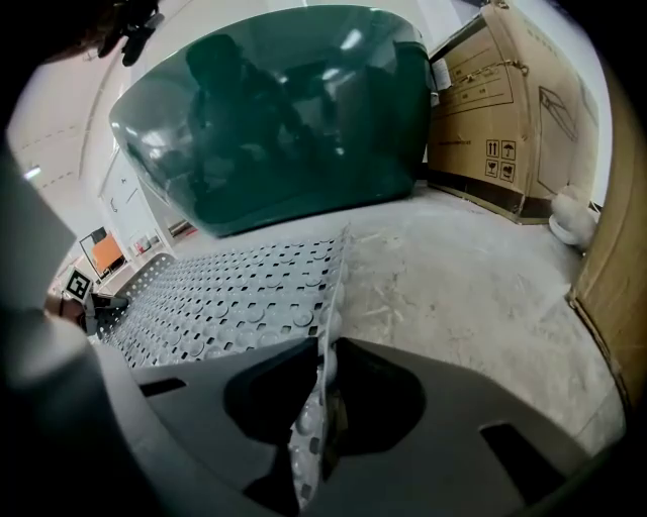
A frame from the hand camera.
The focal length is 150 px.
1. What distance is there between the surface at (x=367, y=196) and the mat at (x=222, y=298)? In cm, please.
Looks like 39.5 cm.
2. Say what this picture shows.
It shows a wrist or hand-held camera's view of a two-jawed gripper pinching a grey, hole-patterned mat on a pale surface, with a shiny green tub-like object and cardboard boxes beyond.
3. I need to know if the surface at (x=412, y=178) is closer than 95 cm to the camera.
yep
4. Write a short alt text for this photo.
A gripper holds the edge of a pale perforated mat in front of a glossy dark green container.
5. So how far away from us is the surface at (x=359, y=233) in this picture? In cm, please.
27.2 cm, roughly.
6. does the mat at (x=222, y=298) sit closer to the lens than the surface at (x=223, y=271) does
yep
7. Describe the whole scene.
In the foreground, two grey gripper jaws pinch the edge of a whitish mat covered in holes and round bumps, which extends off to the left over a scuffed pale surface. Behind it stands a large glossy green container with a dark silhouette reflected in it, and to the right are a printed cardboard box and another brown cardboard-like edge. At the left, a black-and-white square marker is visible, with a bright white room and an orange panel in the background.
